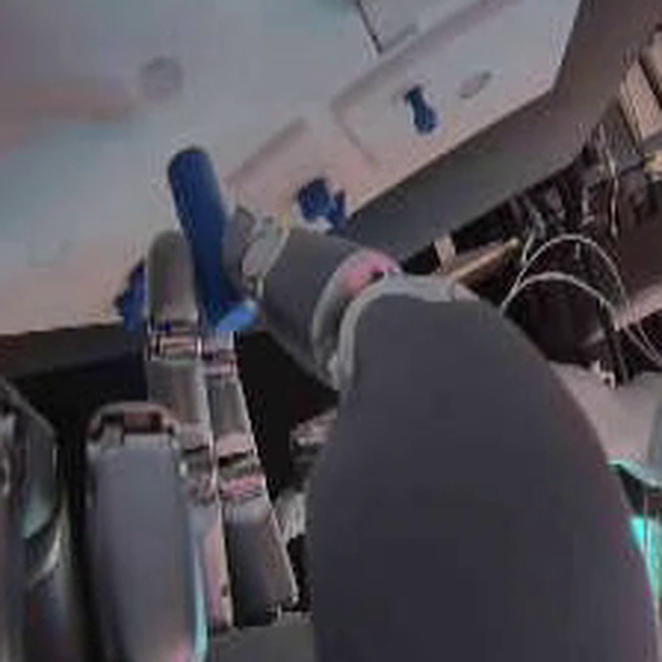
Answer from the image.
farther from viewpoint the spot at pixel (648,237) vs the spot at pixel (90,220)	The spot at pixel (648,237).
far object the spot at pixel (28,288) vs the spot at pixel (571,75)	The spot at pixel (571,75).
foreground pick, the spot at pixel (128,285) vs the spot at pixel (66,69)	The spot at pixel (66,69).
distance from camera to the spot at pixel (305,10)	14 cm.
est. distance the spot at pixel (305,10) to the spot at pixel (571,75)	28 cm.
